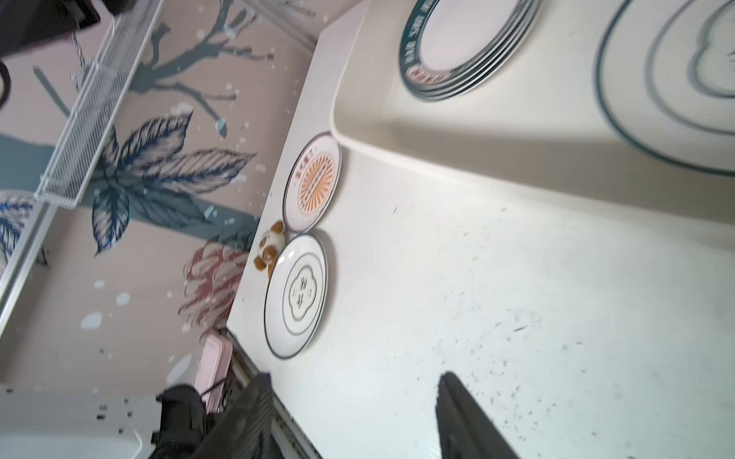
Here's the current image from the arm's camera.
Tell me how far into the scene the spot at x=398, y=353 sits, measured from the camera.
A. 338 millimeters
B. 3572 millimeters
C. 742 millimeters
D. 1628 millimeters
A
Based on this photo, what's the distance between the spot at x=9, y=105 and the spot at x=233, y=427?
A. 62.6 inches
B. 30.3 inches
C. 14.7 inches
B
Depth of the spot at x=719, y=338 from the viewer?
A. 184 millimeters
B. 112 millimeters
A
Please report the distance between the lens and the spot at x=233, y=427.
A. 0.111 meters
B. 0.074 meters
B
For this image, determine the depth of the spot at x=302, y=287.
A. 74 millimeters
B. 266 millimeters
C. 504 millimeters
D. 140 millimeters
C
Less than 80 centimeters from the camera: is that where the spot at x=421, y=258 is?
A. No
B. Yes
B
